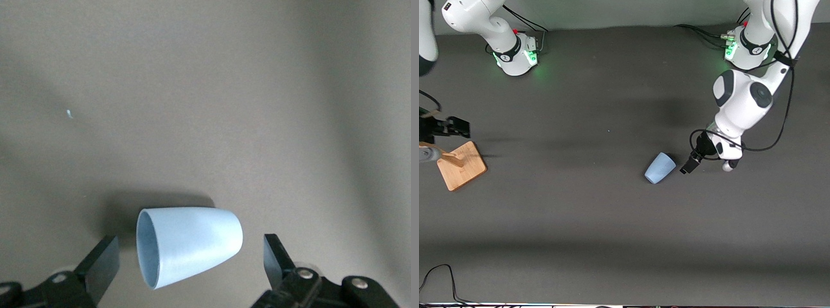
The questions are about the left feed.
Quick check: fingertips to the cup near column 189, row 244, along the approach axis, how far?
Approximately 75 millimeters.

